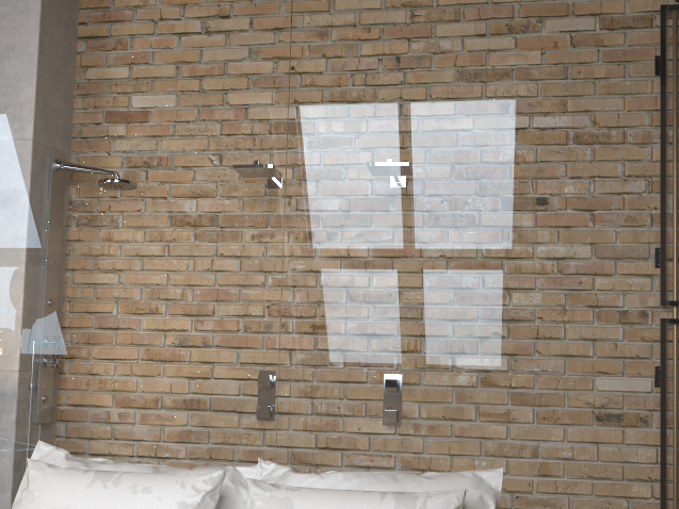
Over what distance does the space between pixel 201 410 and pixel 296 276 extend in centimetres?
64

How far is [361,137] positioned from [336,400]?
101cm

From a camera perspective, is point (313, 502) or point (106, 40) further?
point (106, 40)

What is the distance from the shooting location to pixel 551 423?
134 inches

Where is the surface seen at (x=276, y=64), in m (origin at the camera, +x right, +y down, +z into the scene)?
(-0.25, -0.75, 3.78)

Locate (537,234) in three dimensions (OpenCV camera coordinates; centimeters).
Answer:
(73, -7, 351)

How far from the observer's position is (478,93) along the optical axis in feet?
11.9

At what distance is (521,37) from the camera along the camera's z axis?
364 centimetres

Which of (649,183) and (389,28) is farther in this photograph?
(389,28)

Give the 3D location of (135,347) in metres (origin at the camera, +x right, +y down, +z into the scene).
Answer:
(-0.80, 0.37, 3.69)

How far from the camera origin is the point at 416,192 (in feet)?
11.8

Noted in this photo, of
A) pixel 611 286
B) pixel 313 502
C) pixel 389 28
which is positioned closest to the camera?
pixel 313 502

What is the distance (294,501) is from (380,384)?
0.68 meters

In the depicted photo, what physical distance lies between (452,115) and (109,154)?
1.38 meters

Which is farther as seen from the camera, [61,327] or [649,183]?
[61,327]

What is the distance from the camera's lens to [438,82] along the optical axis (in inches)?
144

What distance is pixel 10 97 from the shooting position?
395cm

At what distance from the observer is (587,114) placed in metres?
3.55

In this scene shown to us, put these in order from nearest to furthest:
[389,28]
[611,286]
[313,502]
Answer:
1. [313,502]
2. [611,286]
3. [389,28]

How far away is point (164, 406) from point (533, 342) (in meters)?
1.42

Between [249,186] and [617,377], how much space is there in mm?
1551

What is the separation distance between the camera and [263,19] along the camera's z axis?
12.5 feet

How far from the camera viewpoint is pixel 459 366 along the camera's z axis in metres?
3.48
